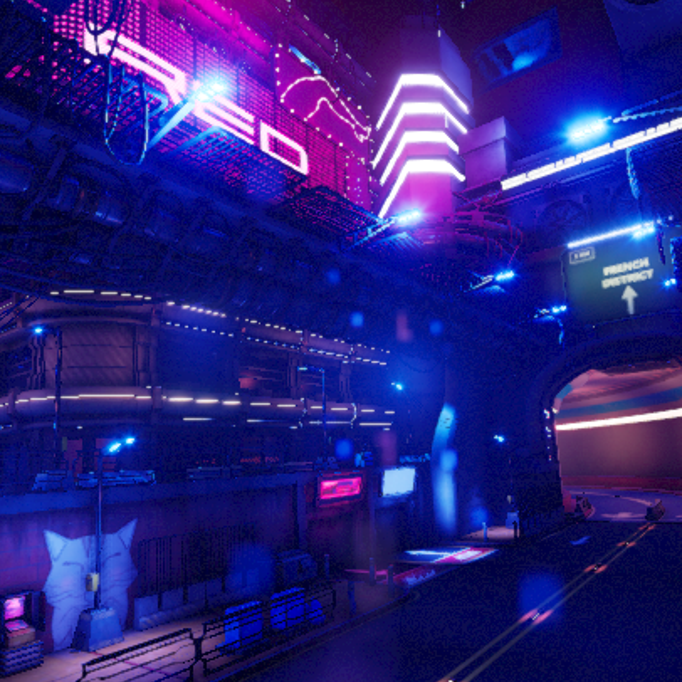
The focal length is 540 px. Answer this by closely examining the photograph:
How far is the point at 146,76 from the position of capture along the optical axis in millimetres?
28201

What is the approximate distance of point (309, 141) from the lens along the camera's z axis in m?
37.3

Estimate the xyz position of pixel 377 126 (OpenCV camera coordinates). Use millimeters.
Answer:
(3358, -17976, 46977)

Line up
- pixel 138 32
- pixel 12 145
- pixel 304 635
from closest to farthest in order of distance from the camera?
pixel 12 145 → pixel 304 635 → pixel 138 32

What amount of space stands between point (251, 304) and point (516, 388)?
24088 mm

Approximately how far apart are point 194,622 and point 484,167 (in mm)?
37902

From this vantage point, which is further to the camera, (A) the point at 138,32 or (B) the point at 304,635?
(A) the point at 138,32

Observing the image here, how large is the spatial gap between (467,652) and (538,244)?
32193 millimetres

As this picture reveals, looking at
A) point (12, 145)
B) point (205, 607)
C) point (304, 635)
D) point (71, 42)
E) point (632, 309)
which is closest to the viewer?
point (71, 42)

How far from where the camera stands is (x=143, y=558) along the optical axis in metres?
18.8

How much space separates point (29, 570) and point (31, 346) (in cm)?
1332

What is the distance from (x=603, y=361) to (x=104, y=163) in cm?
3475

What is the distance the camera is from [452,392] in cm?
3513

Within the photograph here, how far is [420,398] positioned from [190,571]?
75.7ft

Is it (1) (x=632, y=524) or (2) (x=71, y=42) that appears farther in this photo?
(1) (x=632, y=524)

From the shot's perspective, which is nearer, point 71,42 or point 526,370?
point 71,42

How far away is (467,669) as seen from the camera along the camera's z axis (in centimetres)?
1239

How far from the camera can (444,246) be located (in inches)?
1249

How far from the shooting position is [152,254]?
1575 centimetres

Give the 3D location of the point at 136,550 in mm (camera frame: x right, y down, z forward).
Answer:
(-6869, 7218, 18736)

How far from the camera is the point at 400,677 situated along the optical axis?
12.3 metres

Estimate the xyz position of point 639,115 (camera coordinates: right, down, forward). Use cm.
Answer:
(711, -532, 1247)

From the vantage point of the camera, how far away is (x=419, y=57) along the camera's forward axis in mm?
45709
